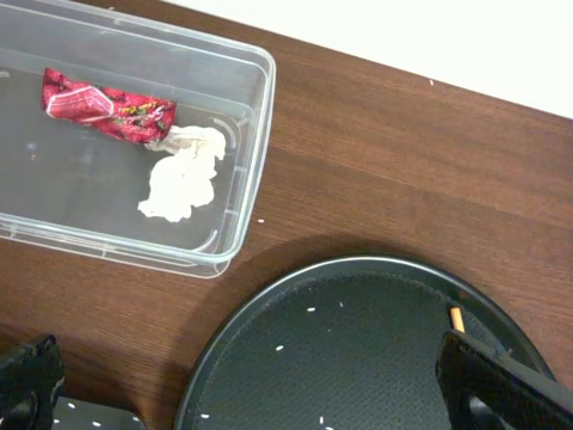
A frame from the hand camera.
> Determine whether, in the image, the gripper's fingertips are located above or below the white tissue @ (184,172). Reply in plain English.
The gripper's fingertips appear below the white tissue @ (184,172) in the image.
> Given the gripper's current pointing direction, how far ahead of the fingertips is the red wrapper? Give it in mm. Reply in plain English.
About 313 mm, forward only.
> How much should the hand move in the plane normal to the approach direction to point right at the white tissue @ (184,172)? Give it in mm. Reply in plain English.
The sideways and vertical offset from the gripper's axis to the white tissue @ (184,172) is 65 mm to the left and 51 mm down.
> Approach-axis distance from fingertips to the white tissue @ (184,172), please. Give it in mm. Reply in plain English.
272 mm from the fingertips.
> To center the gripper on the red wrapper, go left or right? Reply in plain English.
Going by the photo, left.
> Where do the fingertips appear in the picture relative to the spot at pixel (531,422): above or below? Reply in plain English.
The fingertips appear above the spot at pixel (531,422) in the picture.
